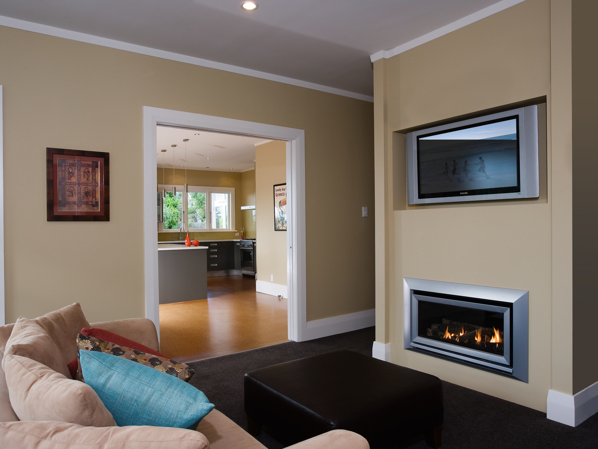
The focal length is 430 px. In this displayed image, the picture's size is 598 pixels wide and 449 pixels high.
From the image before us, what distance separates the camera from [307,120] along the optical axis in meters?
4.55

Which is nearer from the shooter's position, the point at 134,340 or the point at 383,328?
the point at 134,340

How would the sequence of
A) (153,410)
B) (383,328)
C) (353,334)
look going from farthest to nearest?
(353,334) → (383,328) → (153,410)

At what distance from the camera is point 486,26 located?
10.0ft

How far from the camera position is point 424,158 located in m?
3.46

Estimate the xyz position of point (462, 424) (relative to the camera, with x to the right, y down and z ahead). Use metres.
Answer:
(0.96, 1.18, 2.55)

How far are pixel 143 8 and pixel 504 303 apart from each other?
10.4 feet

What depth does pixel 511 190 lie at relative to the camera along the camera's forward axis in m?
2.87

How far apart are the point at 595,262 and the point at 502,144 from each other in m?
0.94

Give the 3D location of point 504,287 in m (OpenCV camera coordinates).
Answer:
(1.38, 0.43, 2.91)

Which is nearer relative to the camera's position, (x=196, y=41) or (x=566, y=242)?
(x=566, y=242)

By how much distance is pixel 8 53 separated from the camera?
297 centimetres

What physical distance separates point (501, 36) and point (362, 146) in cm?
220

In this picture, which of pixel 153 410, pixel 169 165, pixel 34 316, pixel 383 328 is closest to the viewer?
pixel 153 410

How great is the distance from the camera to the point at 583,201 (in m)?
2.64

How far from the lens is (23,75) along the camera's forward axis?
3017 mm

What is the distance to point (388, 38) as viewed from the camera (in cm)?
348

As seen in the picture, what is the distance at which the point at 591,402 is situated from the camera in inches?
106

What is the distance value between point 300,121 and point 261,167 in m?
3.33

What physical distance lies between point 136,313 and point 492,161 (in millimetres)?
2930

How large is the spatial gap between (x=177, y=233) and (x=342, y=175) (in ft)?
20.2

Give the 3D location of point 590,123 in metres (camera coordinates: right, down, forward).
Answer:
(1.82, -0.63, 2.72)

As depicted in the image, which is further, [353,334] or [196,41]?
[353,334]
